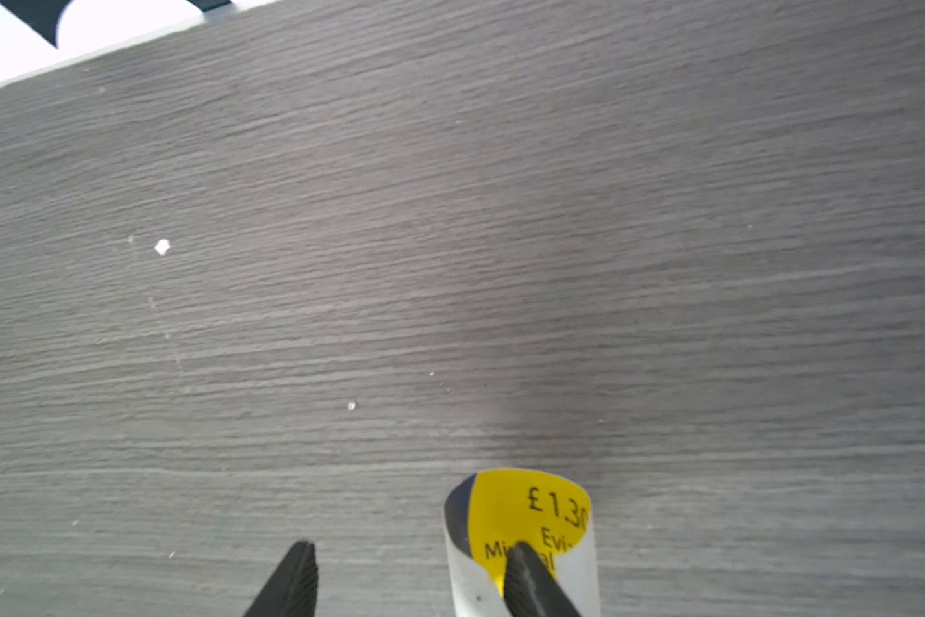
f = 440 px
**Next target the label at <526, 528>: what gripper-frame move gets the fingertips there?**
Roughly 0.023 m right, 0.006 m up and 0.003 m forward.

